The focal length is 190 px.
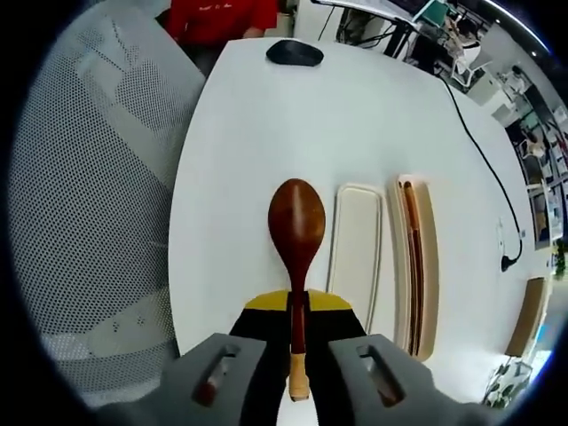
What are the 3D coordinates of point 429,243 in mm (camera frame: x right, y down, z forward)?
(159, 41, 176)

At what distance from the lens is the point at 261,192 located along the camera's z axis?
0.630 feet

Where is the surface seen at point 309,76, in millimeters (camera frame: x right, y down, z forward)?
(26, -214, 251)

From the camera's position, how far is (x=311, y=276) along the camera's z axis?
17.4 centimetres

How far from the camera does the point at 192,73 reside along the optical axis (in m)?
0.210

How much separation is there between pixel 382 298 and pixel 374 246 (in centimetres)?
6.0

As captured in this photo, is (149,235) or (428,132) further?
(428,132)

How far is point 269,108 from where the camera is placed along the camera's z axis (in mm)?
224

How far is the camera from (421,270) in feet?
0.570

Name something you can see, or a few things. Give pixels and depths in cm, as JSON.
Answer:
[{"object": "white table", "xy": [248, 132], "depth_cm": 21.1}, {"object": "cream lid", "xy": [356, 253], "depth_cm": 18.2}, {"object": "open cutlery case", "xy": [424, 266], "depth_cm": 17.4}]

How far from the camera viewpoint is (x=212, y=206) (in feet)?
0.602

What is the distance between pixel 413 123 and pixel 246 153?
272mm

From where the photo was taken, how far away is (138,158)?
0.156 m

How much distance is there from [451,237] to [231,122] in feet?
1.132

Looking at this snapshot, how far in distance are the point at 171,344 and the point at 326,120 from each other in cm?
35.0

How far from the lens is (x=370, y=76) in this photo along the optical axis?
0.272 m
